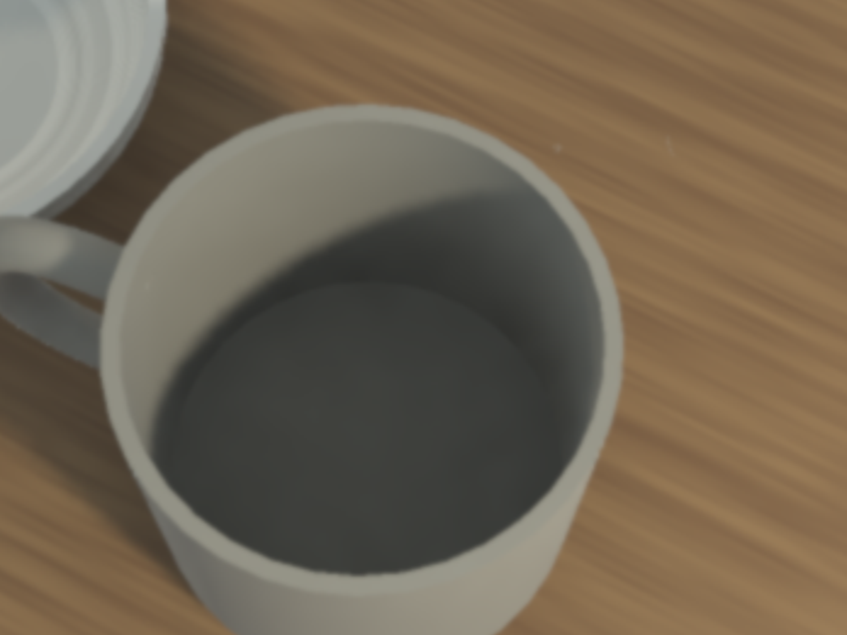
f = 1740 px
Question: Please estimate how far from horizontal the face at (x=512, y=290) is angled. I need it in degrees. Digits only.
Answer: 90

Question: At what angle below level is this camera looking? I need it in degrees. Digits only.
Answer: 69

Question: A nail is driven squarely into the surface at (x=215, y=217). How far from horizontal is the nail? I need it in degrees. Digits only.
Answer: 0

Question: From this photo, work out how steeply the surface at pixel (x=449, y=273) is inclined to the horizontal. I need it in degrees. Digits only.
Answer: 90

